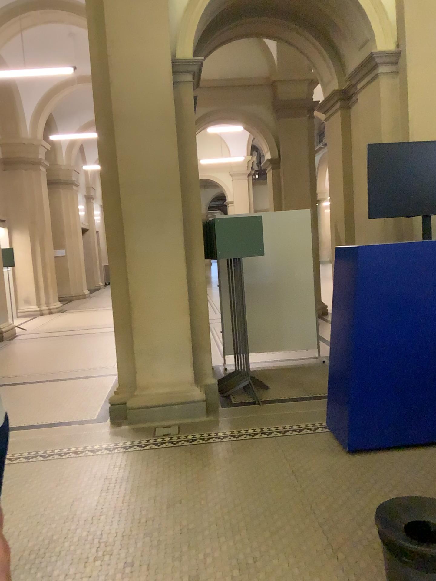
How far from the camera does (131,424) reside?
4160 mm

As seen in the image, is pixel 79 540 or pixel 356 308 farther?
pixel 356 308

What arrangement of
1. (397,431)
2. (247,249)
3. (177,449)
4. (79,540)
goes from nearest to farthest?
(79,540), (397,431), (177,449), (247,249)

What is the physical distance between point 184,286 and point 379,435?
2.08 metres

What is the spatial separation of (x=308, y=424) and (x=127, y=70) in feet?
11.1

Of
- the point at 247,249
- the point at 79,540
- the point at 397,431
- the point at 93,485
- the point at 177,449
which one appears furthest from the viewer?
the point at 247,249

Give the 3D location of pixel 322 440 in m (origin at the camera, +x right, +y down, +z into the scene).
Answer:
(0.79, 1.15, 3.67)

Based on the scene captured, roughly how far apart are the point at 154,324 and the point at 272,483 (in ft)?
6.03

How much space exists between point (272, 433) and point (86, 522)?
5.33 ft

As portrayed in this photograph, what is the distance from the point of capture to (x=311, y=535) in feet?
8.15

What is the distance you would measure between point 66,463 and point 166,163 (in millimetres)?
2572

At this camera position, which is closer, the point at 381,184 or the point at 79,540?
the point at 79,540

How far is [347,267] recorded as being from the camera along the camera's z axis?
3320mm

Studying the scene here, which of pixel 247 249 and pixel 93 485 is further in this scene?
pixel 247 249

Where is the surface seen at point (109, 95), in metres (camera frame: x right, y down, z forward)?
(-0.94, -1.66, 4.14)

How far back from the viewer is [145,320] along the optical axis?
4.36 metres

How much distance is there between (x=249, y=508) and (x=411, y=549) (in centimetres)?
118

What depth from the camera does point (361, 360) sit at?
11.0ft

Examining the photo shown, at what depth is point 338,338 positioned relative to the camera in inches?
138

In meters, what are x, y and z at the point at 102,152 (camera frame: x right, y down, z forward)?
(-1.03, -1.20, 4.25)

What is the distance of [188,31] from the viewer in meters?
4.26

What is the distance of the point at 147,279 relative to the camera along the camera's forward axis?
4320mm

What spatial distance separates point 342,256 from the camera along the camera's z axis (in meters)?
3.32
